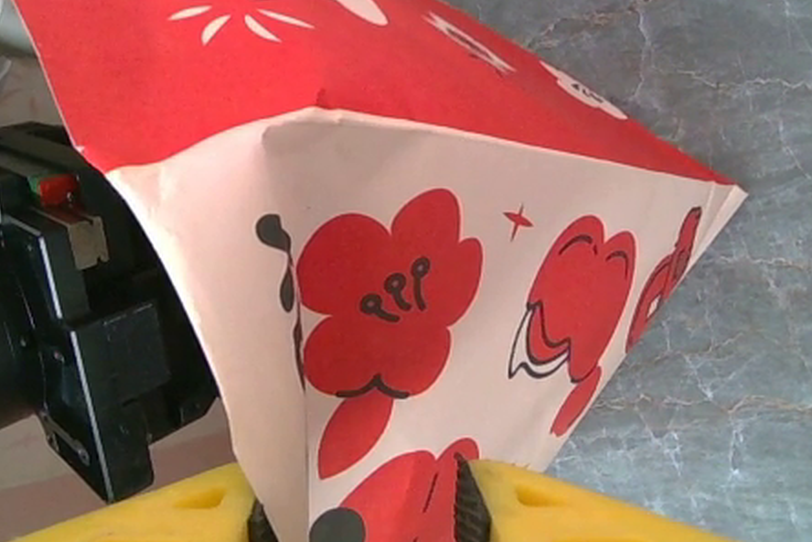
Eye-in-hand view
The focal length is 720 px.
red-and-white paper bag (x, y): (399, 284)
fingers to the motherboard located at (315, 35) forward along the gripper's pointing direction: Can't see any motherboard
